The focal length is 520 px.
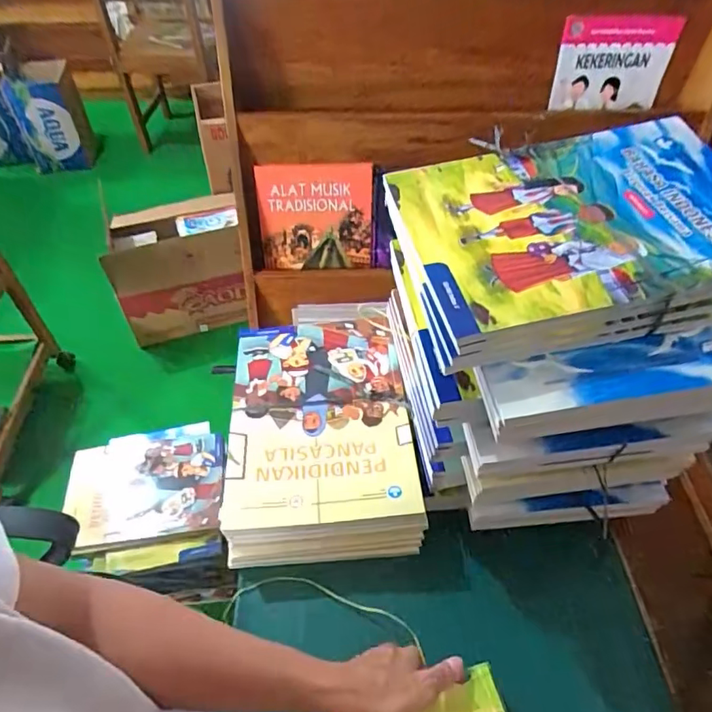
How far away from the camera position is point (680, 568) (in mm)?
959

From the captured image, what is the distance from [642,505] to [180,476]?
0.82 metres

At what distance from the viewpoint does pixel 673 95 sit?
89.9 centimetres

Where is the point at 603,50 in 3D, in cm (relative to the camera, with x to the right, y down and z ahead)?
(40.9, -50.6, 86.5)

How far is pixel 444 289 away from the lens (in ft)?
1.30

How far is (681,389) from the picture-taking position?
37.5cm

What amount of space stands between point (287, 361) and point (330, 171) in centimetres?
41.4

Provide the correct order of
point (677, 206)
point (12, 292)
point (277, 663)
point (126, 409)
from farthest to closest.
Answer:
point (126, 409) → point (12, 292) → point (677, 206) → point (277, 663)

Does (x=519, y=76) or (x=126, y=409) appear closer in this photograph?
(x=519, y=76)

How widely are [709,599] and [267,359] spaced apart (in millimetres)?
893

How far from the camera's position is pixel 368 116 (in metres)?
0.89

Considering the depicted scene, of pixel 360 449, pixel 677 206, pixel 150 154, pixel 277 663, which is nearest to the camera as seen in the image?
pixel 277 663

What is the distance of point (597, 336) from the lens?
39.3 centimetres

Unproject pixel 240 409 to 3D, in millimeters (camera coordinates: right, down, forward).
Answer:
(-139, 64, 625)

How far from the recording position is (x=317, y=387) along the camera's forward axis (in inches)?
25.58

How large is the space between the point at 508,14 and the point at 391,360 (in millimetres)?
565

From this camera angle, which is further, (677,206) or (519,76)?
(519,76)

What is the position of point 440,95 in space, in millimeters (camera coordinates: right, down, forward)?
(151, -468, 937)

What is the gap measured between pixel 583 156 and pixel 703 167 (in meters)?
0.10

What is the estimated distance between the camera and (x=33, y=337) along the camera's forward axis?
1553 millimetres

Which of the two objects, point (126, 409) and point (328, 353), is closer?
point (328, 353)

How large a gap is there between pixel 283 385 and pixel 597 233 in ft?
1.28

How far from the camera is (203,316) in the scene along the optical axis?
1.71 metres
